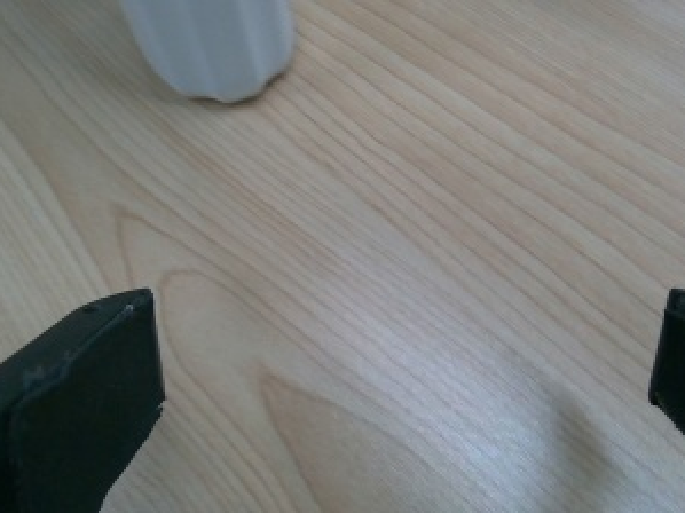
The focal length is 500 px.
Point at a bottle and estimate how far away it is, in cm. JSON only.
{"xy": [214, 42], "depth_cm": 15.2}
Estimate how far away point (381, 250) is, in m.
0.140
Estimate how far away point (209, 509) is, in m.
0.109
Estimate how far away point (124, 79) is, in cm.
18.1
